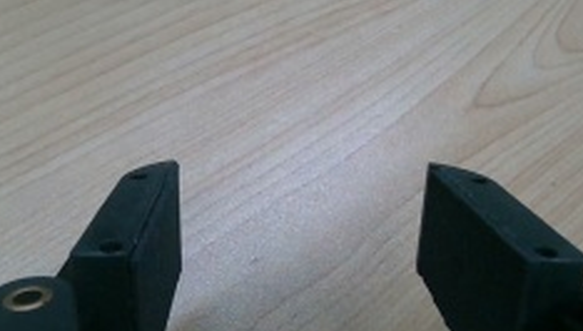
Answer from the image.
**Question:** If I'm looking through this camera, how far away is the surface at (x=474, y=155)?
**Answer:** I'd say 15.4 cm.

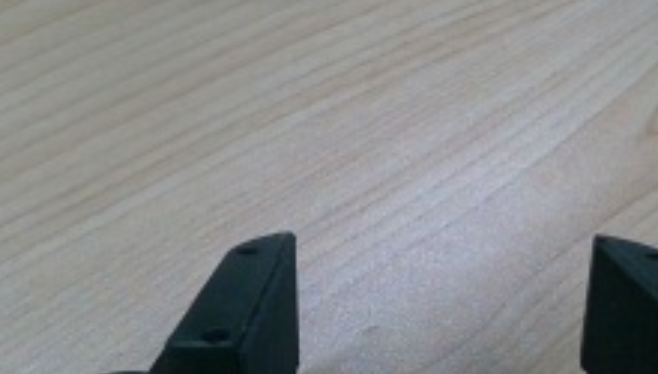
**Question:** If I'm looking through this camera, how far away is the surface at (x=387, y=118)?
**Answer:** I'd say 15.3 cm.

